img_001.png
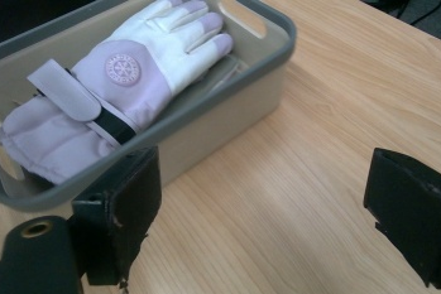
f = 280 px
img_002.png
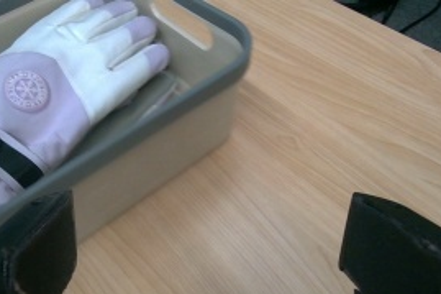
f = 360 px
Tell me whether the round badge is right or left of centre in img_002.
left
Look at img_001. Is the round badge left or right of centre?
left
